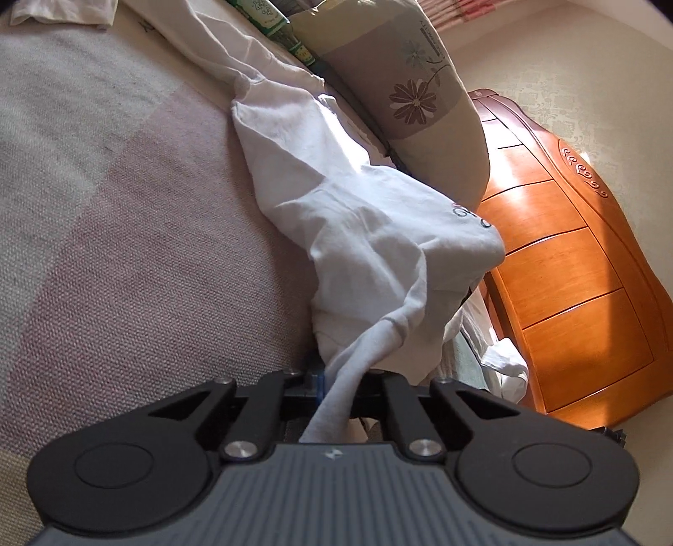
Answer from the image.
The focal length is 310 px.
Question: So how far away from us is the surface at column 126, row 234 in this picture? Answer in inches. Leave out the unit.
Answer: 4.1

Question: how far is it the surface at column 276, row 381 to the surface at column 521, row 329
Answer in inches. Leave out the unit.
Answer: 35.3

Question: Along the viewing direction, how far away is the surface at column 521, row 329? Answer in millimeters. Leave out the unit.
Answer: 785

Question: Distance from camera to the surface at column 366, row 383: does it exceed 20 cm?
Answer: no

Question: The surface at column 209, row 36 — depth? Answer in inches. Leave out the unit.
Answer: 7.1

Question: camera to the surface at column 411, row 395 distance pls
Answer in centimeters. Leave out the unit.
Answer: 8.5

